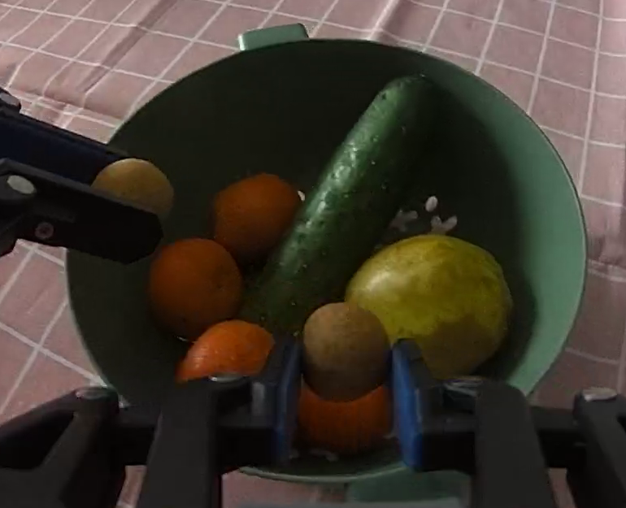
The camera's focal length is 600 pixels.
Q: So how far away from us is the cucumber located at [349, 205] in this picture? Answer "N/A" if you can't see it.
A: approximately 24.9 centimetres
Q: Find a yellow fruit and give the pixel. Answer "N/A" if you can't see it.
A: [433, 303]
